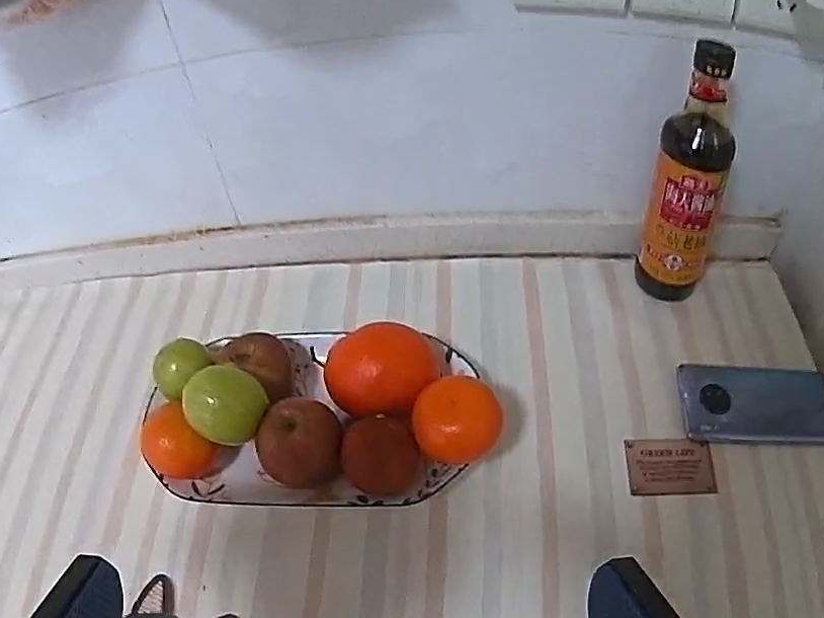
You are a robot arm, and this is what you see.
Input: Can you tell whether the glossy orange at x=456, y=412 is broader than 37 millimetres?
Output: Yep.
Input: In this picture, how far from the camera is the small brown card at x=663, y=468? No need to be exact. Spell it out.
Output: Four hundred thirty-nine millimetres.
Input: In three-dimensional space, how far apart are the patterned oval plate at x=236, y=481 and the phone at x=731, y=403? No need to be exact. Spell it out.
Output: Four hundred eight millimetres.
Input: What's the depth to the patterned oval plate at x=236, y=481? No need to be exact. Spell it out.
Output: Four hundred seventy-eight millimetres.
